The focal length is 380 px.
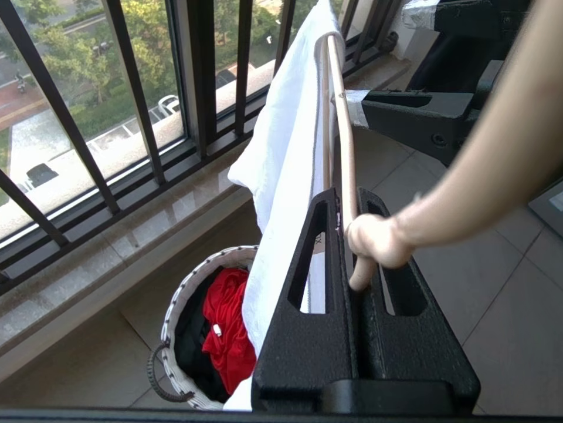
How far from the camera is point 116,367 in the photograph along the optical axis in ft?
2.89

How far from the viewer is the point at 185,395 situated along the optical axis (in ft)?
2.20

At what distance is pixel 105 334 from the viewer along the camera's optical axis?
0.90 metres

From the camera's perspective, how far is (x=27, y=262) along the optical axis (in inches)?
27.39

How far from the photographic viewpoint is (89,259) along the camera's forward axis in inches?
30.19

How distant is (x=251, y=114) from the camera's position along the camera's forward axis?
0.93 meters

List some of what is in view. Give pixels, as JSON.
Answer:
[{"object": "tiled floor", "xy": [522, 329]}, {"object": "hanger", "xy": [341, 117]}, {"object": "laundry basket", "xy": [182, 329]}]

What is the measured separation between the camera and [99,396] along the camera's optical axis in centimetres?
86.2

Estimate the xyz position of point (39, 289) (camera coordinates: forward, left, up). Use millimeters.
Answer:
(728, 439, -144)

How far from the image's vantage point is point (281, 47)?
833 millimetres
